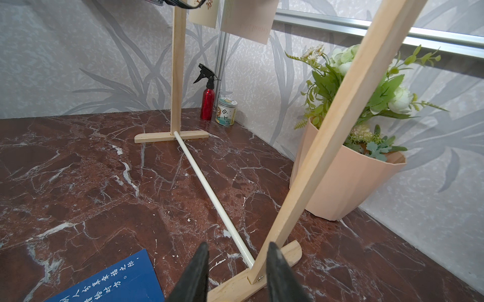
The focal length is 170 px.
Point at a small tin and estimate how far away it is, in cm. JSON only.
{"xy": [227, 105], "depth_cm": 66.9}
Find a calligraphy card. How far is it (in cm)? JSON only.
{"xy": [126, 281], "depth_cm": 23.0}
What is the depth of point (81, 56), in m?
0.511
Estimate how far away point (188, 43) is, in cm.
69.0
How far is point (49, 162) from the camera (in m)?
0.354
